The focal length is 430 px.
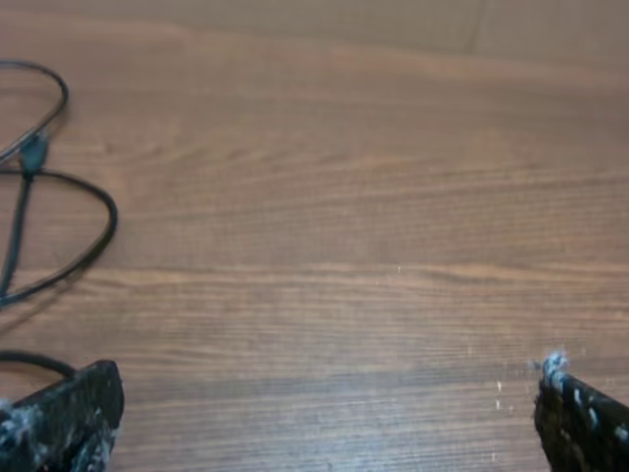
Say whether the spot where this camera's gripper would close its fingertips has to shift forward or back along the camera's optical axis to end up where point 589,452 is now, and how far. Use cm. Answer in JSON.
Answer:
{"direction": "back", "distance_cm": 2.0}

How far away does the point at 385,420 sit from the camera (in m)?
0.200

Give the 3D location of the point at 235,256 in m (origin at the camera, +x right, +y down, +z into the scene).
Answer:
(-0.048, 0.012, 0.263)

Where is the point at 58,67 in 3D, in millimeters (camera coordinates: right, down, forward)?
(-237, -156, 404)

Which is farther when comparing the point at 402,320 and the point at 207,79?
the point at 207,79

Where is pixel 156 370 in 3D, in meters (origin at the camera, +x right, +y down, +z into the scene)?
(-0.075, 0.064, 0.206)

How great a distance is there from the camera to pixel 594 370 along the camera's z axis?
0.232 metres

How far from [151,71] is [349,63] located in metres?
0.214

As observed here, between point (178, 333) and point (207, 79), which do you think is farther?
point (207, 79)

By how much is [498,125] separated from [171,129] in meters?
0.315

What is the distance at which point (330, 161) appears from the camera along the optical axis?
34.4 cm

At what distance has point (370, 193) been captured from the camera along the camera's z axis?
0.322m

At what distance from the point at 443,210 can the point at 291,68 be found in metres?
0.247

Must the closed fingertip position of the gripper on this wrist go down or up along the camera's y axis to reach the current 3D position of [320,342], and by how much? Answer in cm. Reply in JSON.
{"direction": "down", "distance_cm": 2.3}

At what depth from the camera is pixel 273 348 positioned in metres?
0.221

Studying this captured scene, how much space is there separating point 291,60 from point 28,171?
0.289m

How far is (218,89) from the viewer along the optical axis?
407 millimetres

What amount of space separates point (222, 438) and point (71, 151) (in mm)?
240

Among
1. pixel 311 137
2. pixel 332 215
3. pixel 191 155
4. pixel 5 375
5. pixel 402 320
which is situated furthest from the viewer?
pixel 311 137

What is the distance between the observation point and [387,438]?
7.66 inches

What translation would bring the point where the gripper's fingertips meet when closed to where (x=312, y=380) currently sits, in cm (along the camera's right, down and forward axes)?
(-0.5, 3.8, 11.6)

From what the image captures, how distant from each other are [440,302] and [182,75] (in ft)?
1.078

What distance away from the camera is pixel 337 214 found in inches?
11.83

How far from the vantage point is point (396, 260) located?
0.275 metres

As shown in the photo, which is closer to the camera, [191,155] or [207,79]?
[191,155]

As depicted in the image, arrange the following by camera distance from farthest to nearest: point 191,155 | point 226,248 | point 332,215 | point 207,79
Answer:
point 207,79 → point 191,155 → point 332,215 → point 226,248

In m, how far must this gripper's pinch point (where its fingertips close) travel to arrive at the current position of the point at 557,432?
0.048
